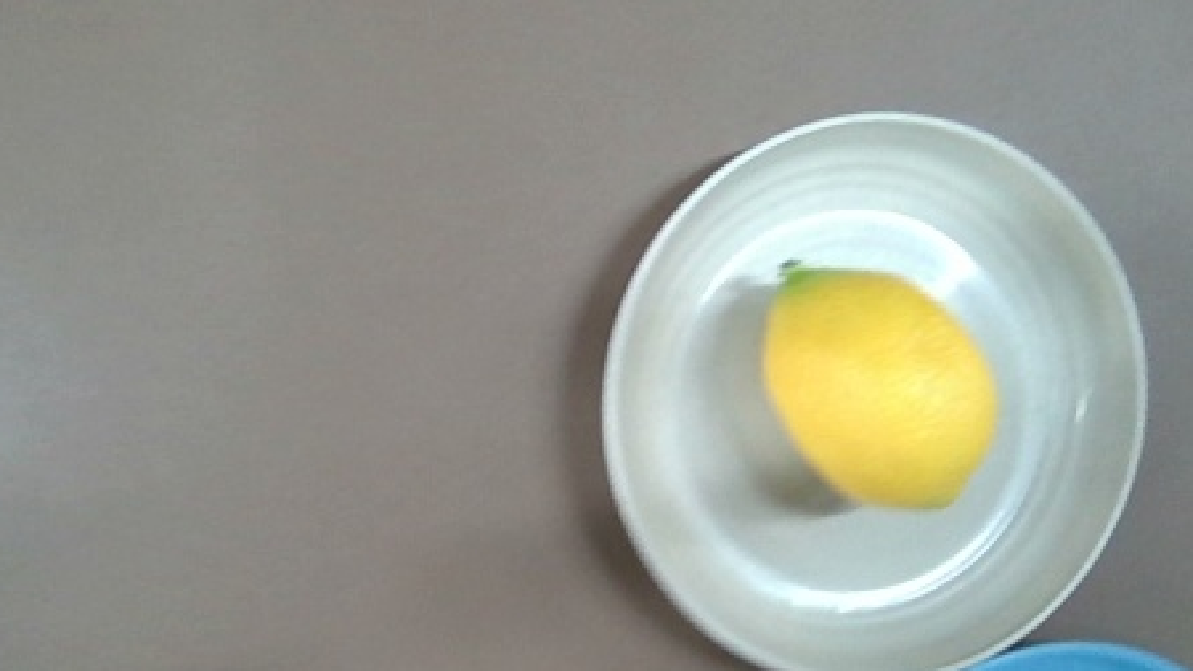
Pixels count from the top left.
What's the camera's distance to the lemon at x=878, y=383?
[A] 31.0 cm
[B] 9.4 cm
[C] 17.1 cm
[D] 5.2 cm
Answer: A
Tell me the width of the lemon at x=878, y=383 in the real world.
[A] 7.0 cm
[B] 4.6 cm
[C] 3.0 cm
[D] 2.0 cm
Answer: A
